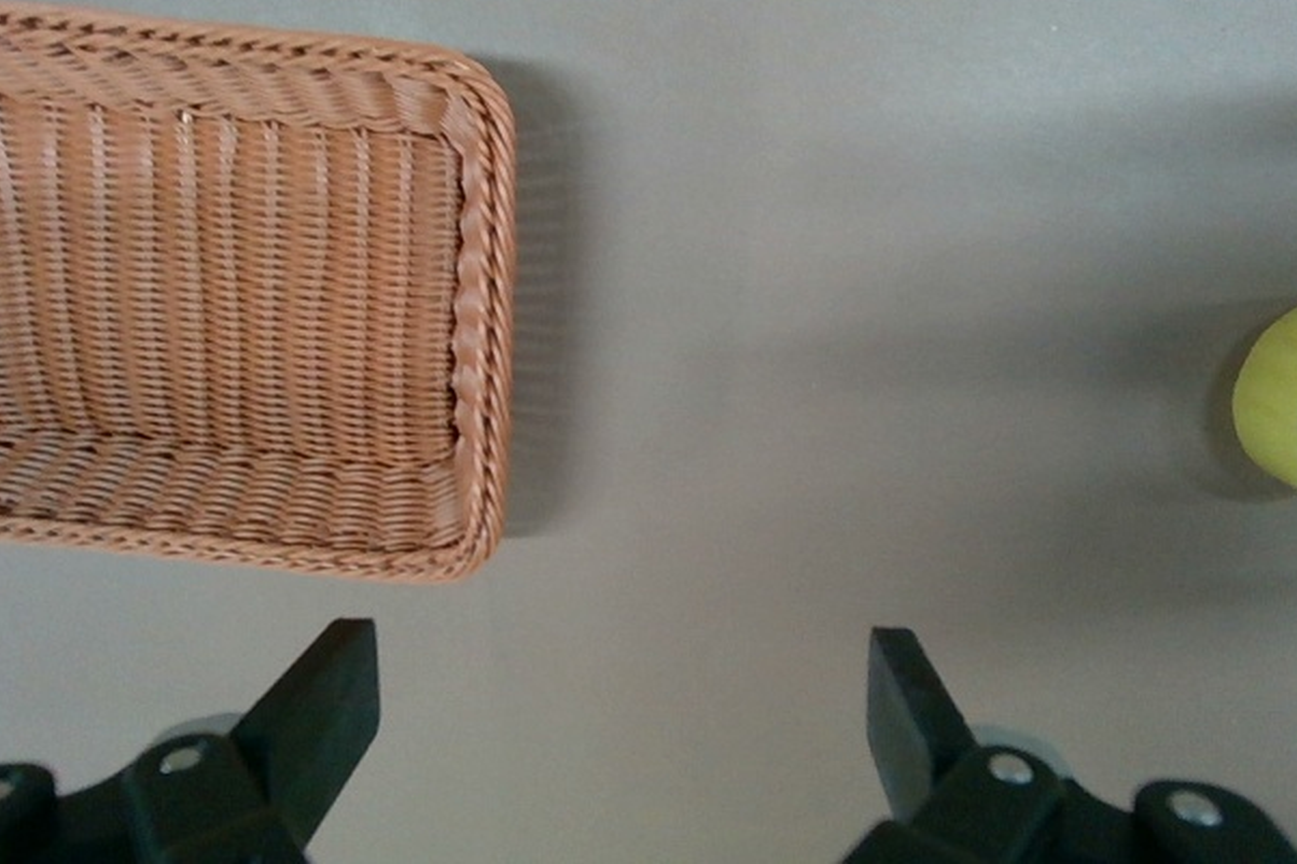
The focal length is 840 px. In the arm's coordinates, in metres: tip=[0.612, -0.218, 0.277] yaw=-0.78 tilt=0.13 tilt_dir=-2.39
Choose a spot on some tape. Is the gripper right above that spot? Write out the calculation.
Tape: at (1295, 401)
Spot straight below the gripper: (659, 361)
Offset right in the picture ≈ 0.308 m
Offset up in the picture ≈ -0.015 m
Picture right, in the arm's axes = (cos(yaw), sin(yaw)) = (cos(-0.78), sin(-0.78)) = (0.711, -0.703)
Picture up, in the arm's axes = (-sin(yaw), cos(yaw)) = (0.703, 0.711)
Move = offset right * picture right + offset up * picture up = 0.308 * (0.711, -0.703) + (-0.015) * (0.703, 0.711) = (0.208, -0.227) m
Goal = tip + move = (0.612, -0.218) + (0.208, -0.227) = (0.820, -0.445) m
Length of the move = sqrt(0.208^2 + (-0.227)^2) = 0.308 m
Lined up (within 0.02 m)? 0.308 >= 0.02, so no
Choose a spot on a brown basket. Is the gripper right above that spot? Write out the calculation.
Brown basket: at (246, 227)
Spot straight below the gripper: (659, 361)
Offset right in the picture ≈ -0.206 m
Offset up in the picture ≈ 0.073 m
Picture right, in the arm's axes = (cos(yaw), sin(yaw)) = (cos(-0.78), sin(-0.78)) = (0.711, -0.703)
Picture up, in the arm's axes = (-sin(yaw), cos(yaw)) = (0.703, 0.711)
Move = offset right * picture right + offset up * picture up = -0.206 * (0.711, -0.703) + 0.073 * (0.703, 0.711) = (-0.095, 0.197) m
Goal = tip + move = (0.612, -0.218) + (-0.095, 0.197) = (0.517, -0.021) m
Length of the move = sqrt((-0.095)^2 + 0.197^2) = 0.219 m
Lined up (within 0.02 m)? 0.219 >= 0.02, so no
